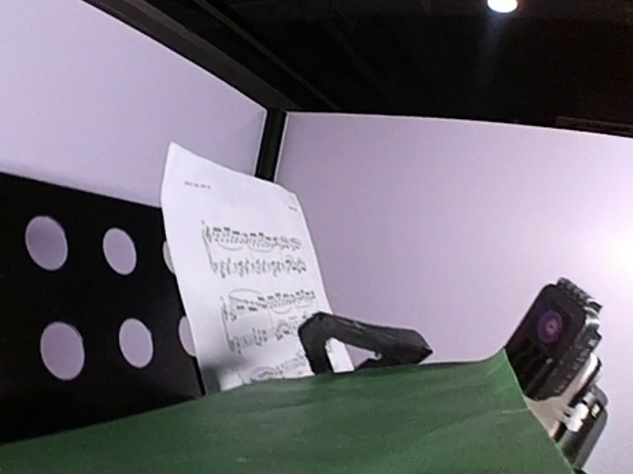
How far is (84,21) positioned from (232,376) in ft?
1.499

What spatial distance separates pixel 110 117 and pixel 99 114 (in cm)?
1.9

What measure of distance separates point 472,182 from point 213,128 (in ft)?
1.410

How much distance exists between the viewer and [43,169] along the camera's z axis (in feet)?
1.492

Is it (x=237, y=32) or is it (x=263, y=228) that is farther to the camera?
(x=237, y=32)

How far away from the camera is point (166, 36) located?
2.672m

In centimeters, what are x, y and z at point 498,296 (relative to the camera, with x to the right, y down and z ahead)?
(28.7, 9.5, 70.5)

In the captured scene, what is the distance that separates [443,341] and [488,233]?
18.6 centimetres

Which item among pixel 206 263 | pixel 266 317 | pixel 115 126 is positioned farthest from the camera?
pixel 115 126

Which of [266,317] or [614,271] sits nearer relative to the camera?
[266,317]

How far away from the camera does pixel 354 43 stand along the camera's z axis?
2.962 m

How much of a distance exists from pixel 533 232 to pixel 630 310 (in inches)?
8.00

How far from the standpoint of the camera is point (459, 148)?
2.463ft

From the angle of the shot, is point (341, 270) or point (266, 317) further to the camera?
point (341, 270)

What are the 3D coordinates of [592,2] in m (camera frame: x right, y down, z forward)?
(1.454, -1.174, 1.934)

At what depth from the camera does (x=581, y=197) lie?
659 mm

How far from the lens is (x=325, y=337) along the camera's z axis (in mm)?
221

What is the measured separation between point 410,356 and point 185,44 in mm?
3018

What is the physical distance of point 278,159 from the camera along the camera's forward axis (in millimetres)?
892

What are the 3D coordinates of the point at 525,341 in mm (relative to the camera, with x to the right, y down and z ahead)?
(104, 52, 216)

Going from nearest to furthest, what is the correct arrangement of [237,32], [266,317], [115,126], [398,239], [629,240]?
1. [266,317]
2. [115,126]
3. [629,240]
4. [398,239]
5. [237,32]

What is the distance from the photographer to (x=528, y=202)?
27.38 inches

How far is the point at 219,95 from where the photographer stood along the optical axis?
2.402 feet
